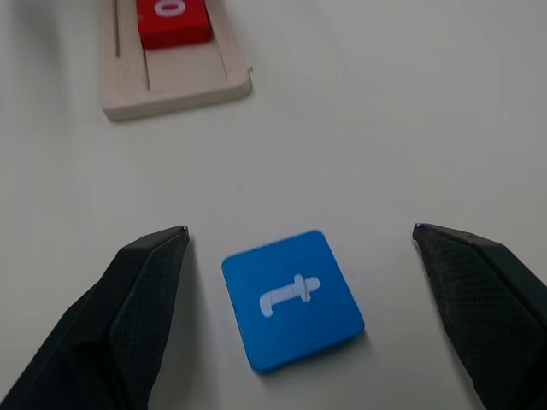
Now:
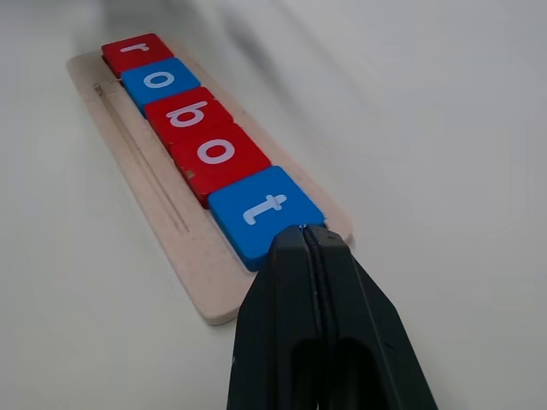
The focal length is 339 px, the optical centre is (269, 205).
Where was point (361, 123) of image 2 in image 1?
out of view
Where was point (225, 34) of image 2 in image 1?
out of view
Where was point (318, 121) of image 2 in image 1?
out of view
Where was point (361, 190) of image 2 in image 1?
[279, 14]
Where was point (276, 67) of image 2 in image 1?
out of view
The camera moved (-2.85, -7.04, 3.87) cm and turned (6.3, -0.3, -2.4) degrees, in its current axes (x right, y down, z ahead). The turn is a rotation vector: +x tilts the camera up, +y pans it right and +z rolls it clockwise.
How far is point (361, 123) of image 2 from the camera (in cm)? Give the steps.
In image 1: out of view, so can't triangulate
Depth by eye: about 16.8 cm
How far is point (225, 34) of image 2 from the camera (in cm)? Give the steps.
In image 1: out of view, so can't triangulate
Depth by eye: about 21.7 cm
